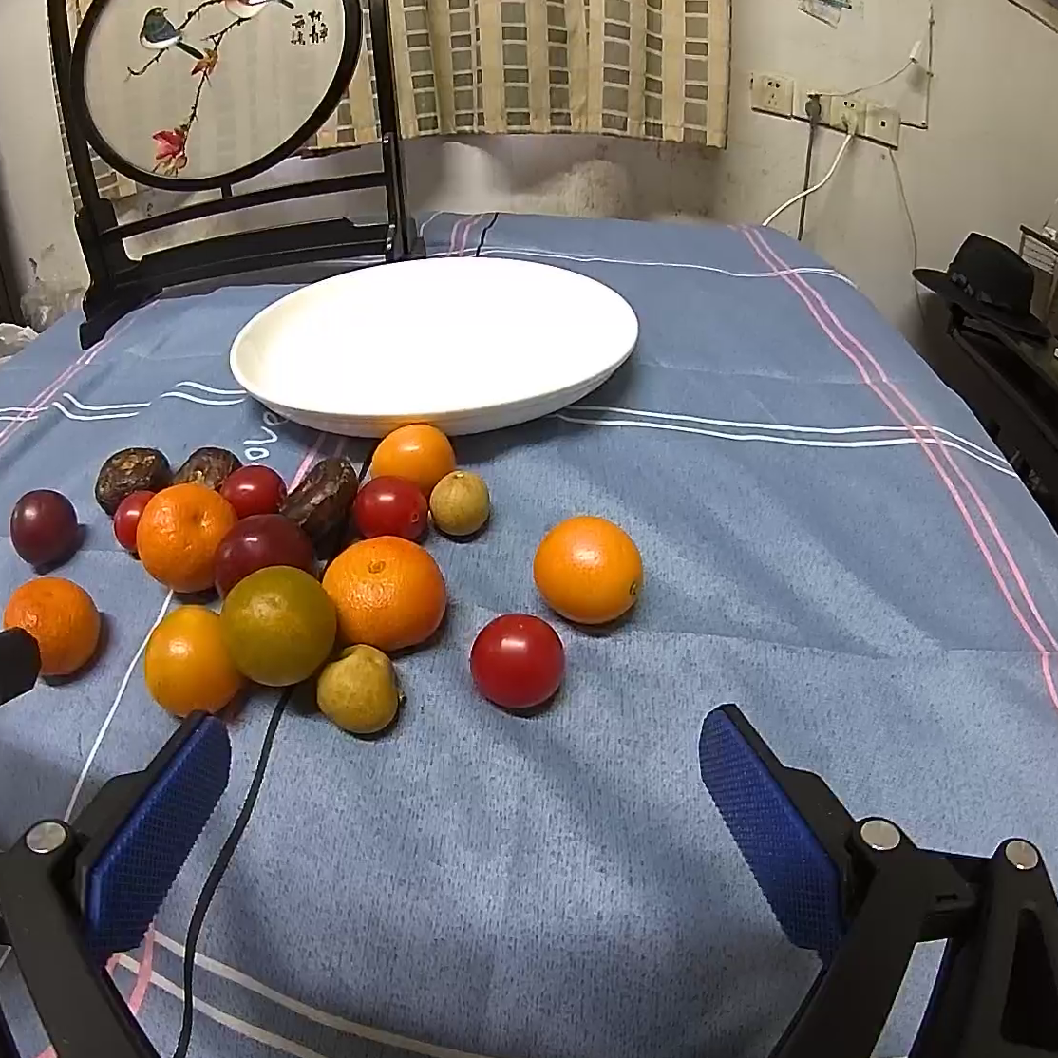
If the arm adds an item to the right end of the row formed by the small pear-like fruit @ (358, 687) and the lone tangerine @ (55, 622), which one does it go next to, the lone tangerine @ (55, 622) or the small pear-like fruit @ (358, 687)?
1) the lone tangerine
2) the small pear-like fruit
2
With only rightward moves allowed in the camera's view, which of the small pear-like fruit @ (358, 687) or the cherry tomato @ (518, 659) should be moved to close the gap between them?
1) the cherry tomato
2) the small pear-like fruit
2
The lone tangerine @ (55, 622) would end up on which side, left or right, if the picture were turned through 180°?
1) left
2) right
2
